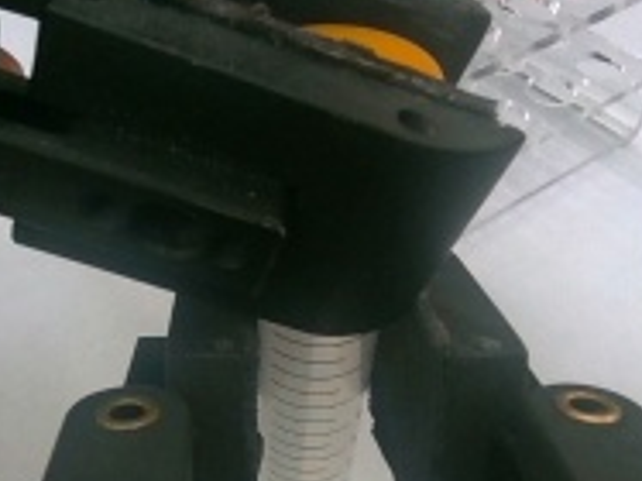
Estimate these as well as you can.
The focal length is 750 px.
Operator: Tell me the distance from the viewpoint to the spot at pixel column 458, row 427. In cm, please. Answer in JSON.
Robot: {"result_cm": 8.9}
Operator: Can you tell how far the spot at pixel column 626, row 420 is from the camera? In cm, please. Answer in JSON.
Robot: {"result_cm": 8.3}
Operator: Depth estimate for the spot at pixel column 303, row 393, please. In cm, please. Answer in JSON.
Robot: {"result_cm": 10.4}
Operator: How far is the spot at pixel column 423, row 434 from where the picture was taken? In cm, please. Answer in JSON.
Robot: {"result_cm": 9.2}
